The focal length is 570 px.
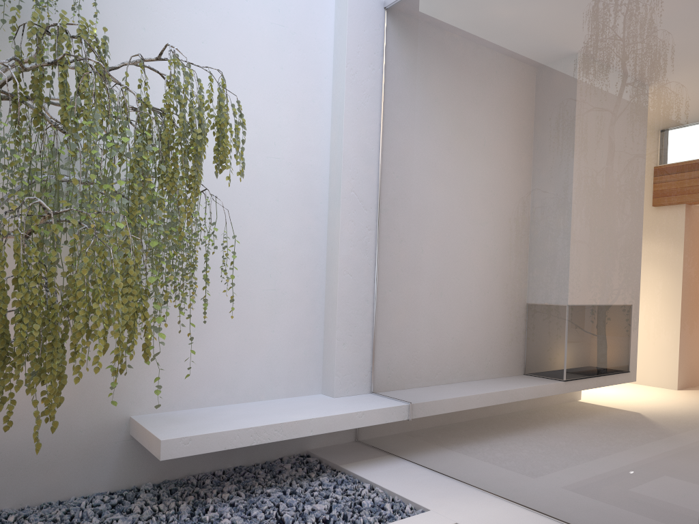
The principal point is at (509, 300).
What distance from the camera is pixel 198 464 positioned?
3.56 metres

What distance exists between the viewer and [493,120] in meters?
3.28

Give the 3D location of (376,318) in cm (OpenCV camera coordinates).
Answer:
(-97, 13, 415)

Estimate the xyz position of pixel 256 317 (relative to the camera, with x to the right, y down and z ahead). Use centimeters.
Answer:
(-167, 11, 377)

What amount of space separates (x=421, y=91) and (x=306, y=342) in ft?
6.15

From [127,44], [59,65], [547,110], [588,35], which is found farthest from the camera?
[127,44]

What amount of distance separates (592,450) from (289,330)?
231 centimetres

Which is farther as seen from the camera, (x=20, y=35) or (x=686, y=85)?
(x=20, y=35)

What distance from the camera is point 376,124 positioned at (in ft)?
13.5

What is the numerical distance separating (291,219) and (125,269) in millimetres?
2000

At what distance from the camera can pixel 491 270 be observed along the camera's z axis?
3267 millimetres

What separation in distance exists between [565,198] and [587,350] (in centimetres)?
77

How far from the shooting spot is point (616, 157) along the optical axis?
2.66m

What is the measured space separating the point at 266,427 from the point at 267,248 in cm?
126

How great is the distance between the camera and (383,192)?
13.5 feet

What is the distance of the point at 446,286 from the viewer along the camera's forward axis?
356 cm

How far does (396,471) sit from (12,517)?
1912 millimetres

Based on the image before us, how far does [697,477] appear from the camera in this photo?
2.35m

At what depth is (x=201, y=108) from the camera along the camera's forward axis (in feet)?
7.85

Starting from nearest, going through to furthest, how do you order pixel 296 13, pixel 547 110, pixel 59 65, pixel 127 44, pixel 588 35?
1. pixel 59 65
2. pixel 588 35
3. pixel 547 110
4. pixel 127 44
5. pixel 296 13

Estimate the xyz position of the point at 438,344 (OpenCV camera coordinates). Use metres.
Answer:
(-0.45, 0.28, 3.61)

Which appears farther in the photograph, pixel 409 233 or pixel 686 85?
pixel 409 233

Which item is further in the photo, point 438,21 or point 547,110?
point 438,21
